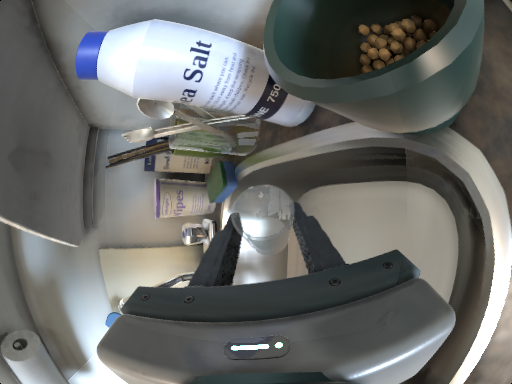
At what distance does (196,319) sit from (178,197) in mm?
321

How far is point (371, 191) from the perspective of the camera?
27.1 cm

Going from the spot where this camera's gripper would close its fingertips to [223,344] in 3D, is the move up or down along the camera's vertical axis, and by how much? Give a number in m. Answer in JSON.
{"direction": "down", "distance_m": 0.018}

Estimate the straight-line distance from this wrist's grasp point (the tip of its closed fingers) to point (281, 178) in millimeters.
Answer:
139

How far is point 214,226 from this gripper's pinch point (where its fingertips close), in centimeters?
20.5

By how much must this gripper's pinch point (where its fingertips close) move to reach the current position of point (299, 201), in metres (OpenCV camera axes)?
(0.083, -0.008, 0.199)

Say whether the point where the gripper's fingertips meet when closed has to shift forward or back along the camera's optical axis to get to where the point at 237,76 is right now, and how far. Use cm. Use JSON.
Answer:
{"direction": "back", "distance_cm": 8.0}

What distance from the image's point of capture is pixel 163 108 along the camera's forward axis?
0.586ft

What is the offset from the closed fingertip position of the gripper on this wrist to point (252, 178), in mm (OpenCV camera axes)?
(-16, -50, 111)

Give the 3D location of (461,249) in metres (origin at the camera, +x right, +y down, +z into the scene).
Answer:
(0.258, 0.072, 0.133)

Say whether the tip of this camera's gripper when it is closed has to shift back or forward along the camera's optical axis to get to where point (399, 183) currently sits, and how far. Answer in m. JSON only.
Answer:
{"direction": "forward", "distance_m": 0.021}

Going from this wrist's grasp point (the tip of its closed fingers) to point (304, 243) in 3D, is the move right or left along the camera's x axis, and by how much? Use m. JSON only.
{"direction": "right", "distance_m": 0.022}

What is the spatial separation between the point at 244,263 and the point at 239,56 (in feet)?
1.195

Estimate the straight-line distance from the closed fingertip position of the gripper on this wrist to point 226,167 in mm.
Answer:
141

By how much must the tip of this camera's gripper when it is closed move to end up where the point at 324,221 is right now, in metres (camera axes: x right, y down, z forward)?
(0.123, 0.029, 0.151)

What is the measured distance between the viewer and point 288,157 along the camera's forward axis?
214mm

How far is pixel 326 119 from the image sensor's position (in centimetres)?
16.8

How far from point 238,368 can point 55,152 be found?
0.316 m

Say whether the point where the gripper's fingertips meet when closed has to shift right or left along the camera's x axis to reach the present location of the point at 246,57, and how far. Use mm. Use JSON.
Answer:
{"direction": "left", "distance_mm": 18}

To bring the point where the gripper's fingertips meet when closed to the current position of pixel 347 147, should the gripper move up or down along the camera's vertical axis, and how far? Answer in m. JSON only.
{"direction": "up", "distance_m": 0.067}
